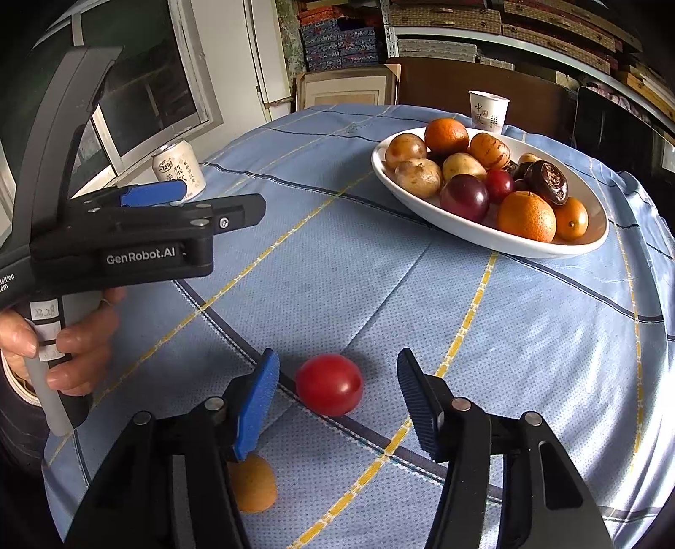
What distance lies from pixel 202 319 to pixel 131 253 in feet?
0.370

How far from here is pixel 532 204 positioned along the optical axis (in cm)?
13.3

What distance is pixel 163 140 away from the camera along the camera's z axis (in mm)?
942

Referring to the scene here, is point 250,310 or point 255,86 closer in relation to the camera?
point 250,310

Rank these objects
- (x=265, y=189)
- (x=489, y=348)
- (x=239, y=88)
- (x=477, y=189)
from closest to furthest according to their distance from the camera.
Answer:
(x=489, y=348)
(x=477, y=189)
(x=265, y=189)
(x=239, y=88)

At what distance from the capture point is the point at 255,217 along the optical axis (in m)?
0.138

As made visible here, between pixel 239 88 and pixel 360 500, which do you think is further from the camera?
pixel 239 88

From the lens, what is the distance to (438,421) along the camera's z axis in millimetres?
72

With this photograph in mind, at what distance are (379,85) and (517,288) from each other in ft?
4.340

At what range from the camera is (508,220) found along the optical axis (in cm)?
14.8

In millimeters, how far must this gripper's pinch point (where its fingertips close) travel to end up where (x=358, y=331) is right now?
27

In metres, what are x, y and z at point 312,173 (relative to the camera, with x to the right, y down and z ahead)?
(-0.032, -0.140, 0.295)

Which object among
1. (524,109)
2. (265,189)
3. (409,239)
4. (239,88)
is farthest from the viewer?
(239,88)

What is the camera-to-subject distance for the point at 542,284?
0.151 meters

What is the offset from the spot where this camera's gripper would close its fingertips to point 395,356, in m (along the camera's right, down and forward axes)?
(0.030, 0.001, 0.009)

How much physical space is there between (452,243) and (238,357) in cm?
17.4

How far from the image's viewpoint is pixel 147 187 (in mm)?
153

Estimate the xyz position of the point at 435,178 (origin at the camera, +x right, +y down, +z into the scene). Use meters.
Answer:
(0.081, -0.092, 0.193)

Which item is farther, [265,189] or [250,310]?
[265,189]

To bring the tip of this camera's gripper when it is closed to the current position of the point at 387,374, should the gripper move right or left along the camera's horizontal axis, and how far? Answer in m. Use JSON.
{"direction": "right", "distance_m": 0.025}

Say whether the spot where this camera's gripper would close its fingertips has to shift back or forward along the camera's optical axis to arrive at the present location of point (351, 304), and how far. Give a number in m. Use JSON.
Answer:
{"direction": "forward", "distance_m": 0.035}

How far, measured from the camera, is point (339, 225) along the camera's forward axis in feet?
0.714

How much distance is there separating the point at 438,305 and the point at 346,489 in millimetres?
118

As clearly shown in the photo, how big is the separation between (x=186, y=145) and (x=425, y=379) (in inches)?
15.21

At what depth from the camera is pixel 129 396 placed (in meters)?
0.132

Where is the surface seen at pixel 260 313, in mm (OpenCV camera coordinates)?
(-54, 17, 171)

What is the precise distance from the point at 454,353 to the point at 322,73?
161.2 cm
